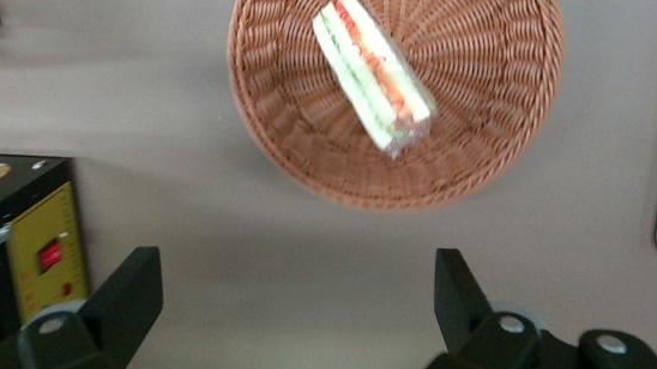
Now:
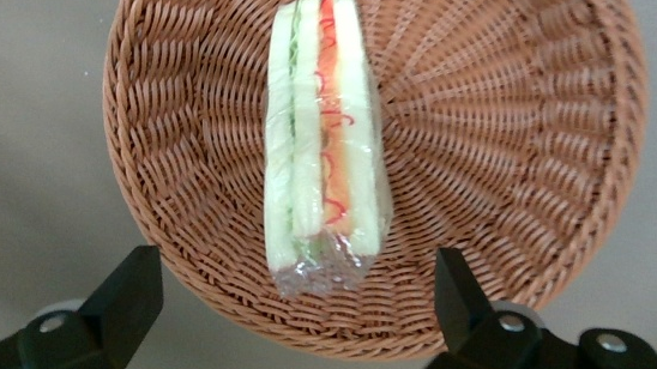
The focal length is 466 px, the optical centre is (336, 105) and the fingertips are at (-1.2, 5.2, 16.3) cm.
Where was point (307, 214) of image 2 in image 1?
[386, 113]
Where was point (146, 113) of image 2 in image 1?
[270, 117]
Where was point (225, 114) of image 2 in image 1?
[312, 98]
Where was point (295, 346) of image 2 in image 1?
[422, 206]
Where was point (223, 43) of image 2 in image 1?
[290, 57]
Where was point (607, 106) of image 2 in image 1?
[539, 22]
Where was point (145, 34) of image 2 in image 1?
[249, 73]
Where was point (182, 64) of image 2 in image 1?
[274, 81]
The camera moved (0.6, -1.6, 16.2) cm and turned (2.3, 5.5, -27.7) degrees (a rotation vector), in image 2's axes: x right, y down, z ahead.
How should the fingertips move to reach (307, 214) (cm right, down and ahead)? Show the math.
Match in image 1: (386, 113)
Lens distortion: small
With the camera's turn undone = (386, 113) rotated by (-2.3, -5.5, 27.7) degrees = (329, 143)
Disparity in y = 143 - 214 = -71 px
Pixels from centre = 143 - 105 = 38 px
Depth = (focal length * move down - pixels from centre * move ahead) / disparity = (466 * (-1.6) - 38 * 16.2) / (-71) = (-745.6 - 615.6) / (-71) = -1361.2 / (-71) = 19.2 cm
Right of the camera = (x - centre x) * depth / focal length = (307 - 336) * 19.2 / 466 = -1.2 cm
Down from the camera = (y - centre y) * depth / focal length = (214 - 105) * 19.2 / 466 = 4.5 cm
From the fingertips = (right, down, depth) - fingertips = (-1.2, 4.5, 19.2) - (-1.2, 5.2, 16.3) = (0.0, -0.7, 2.9) cm
Between the fingers? no
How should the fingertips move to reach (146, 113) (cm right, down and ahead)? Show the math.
Match in image 1: (270, 117)
Lens distortion: small
With the camera's turn undone = (270, 117) rotated by (-2.3, -5.5, 27.7) degrees = (223, 92)
Disparity in x = 223 - 146 = 77 px
Pixels from centre = 223 - 336 = -113 px
Depth = (focal length * move right - pixels from centre * move ahead) / disparity = (466 * 0.6 - (-113) * 16.2) / 77 = (279.6 - (-1830.6)) / 77 = 2110.2 / 77 = 27.4 cm
Right of the camera = (x - centre x) * depth / focal length = (146 - 336) * 27.4 / 466 = -11.2 cm
Down from the camera = (y - centre y) * depth / focal length = (113 - 105) * 27.4 / 466 = 0.5 cm
From the fingertips = (right, down, depth) - fingertips = (-11.2, 0.5, 27.4) - (-1.2, 5.2, 16.3) = (-10.0, -4.7, 11.1) cm
Between the fingers? no
